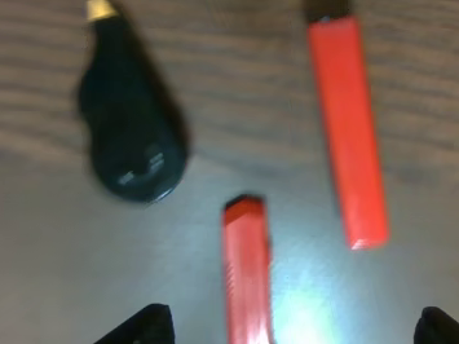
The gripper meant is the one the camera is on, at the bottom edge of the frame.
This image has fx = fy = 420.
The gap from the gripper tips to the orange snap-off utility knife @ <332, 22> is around 131 mm.
